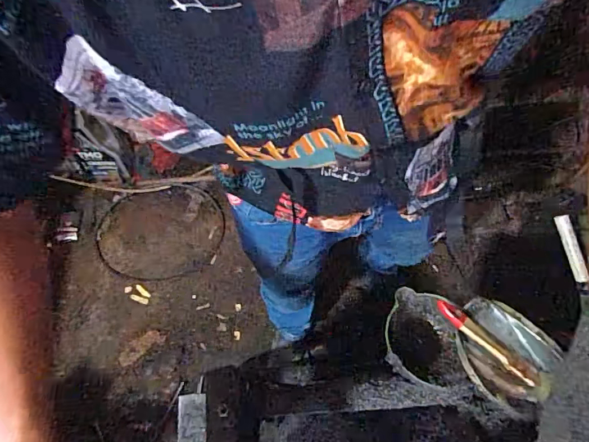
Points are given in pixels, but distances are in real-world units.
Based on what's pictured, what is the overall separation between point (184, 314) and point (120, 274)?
0.872 ft

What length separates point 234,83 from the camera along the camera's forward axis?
28.4cm

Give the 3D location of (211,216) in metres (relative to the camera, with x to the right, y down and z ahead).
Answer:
(-0.279, -0.014, 1.488)

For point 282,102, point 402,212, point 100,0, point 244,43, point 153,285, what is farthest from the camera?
point 153,285

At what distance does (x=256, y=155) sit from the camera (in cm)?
36.0

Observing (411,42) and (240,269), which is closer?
(411,42)

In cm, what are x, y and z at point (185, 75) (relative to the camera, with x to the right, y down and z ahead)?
(-6.9, -9.2, 28.1)

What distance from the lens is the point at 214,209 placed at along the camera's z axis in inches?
58.85

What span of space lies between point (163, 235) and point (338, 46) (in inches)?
51.21

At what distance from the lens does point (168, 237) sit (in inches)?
57.55

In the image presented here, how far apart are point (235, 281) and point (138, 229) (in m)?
0.378

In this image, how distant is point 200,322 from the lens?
133.0cm

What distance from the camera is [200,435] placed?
569 millimetres

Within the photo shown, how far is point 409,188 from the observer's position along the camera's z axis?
504 mm

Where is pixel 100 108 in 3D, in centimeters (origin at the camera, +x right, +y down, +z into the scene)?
(-14.0, -8.1, 32.1)

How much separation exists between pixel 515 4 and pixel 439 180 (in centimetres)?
28.4

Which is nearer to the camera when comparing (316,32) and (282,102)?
(316,32)

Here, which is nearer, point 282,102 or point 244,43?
point 244,43

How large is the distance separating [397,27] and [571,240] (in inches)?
22.33

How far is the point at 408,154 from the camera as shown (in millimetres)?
448

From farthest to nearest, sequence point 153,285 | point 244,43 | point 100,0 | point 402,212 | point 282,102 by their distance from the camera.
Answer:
point 153,285 → point 402,212 → point 282,102 → point 244,43 → point 100,0

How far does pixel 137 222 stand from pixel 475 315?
1.187 metres

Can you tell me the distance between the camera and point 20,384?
0.325 m
